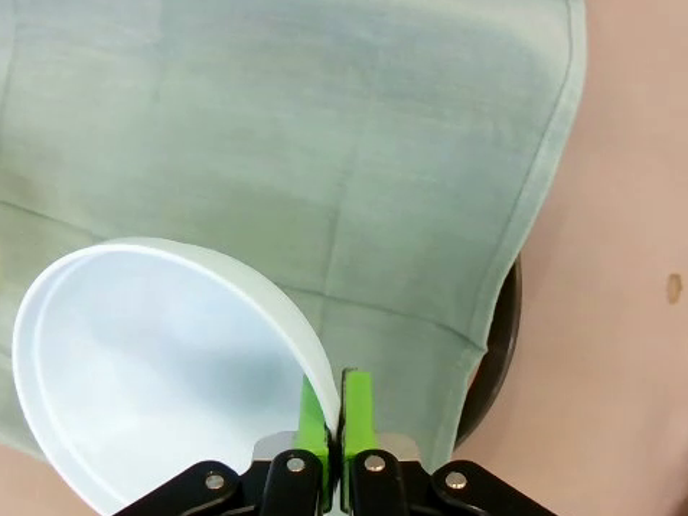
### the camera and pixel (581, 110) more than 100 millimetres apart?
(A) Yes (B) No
(A)

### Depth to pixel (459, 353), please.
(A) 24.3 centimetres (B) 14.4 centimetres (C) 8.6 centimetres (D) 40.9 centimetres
(A)

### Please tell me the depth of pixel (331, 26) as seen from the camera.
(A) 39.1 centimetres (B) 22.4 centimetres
(B)

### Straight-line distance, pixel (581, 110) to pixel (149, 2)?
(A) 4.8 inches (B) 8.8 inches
(B)

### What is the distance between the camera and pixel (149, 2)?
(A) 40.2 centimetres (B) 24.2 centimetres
(B)

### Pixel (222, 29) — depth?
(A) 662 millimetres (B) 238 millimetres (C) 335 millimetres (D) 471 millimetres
(B)

